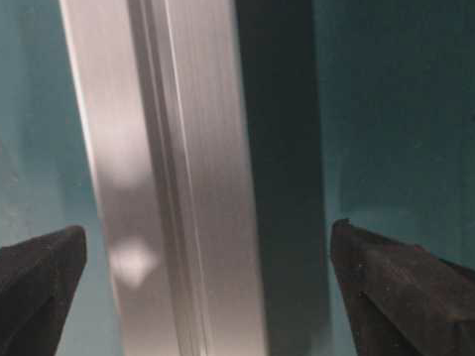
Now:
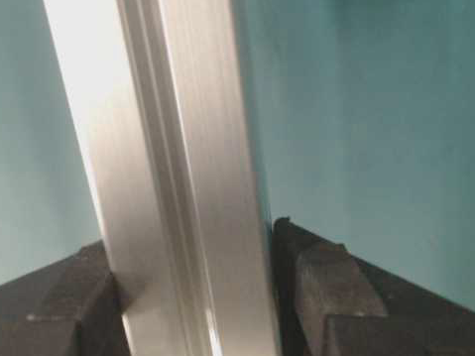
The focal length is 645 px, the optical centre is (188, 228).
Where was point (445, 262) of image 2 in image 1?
out of view
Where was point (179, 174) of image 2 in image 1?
moved
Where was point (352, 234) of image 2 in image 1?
out of view
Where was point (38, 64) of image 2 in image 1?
out of view
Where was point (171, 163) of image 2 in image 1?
moved
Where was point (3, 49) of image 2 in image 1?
out of view
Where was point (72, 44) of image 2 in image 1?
out of view
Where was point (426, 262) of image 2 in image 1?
out of view
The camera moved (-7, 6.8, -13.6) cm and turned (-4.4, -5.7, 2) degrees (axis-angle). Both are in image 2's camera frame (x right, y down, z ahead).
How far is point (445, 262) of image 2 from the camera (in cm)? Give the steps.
Match in image 1: out of view, so can't triangulate
Depth ≈ 35.1 cm
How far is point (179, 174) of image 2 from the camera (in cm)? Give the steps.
Match in image 1: it moved, so can't triangulate
Depth ≈ 11.9 cm
